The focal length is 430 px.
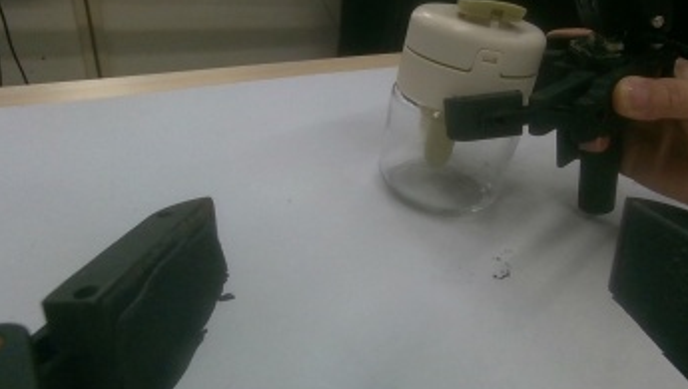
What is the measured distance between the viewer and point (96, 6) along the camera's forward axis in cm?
128.0

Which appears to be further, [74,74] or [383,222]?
[74,74]

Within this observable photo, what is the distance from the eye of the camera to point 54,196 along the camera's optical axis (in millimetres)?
252

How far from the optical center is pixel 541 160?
0.365m

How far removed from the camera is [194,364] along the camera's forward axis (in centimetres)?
17.4

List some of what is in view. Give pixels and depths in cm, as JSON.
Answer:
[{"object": "cream lid", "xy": [465, 42], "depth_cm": 21.5}]

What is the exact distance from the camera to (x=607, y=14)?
0.709ft

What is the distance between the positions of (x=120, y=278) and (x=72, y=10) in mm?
1488

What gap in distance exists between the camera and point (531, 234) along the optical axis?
0.271 m

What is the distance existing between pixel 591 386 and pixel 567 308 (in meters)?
0.046

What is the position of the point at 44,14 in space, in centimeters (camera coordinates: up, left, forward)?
(48.8, 81.0, 121.3)

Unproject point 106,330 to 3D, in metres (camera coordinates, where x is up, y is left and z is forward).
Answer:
(-0.018, 0.032, 0.060)

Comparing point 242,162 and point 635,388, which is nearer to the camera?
point 635,388

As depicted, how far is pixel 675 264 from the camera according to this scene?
0.074m

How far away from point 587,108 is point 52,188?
290 millimetres

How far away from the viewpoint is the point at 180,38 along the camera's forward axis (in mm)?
1472

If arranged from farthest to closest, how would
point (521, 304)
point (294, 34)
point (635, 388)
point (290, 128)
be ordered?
point (294, 34), point (290, 128), point (521, 304), point (635, 388)

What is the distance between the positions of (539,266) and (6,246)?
0.909 feet
